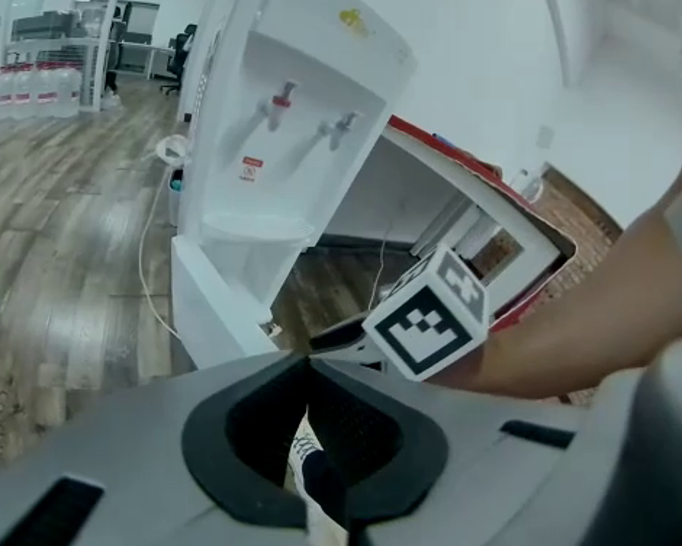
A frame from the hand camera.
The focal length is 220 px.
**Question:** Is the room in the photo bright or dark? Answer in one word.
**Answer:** Bright

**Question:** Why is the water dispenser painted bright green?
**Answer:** The water dispenser isn't green; it is white.

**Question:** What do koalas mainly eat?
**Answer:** Koalas mainly eat eucalyptus leaves.

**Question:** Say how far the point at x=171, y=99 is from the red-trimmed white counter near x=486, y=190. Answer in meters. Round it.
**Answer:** 3.95 m

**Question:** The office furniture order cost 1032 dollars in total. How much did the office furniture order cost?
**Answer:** 1032 dollars

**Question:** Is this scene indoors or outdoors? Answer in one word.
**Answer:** Indoors

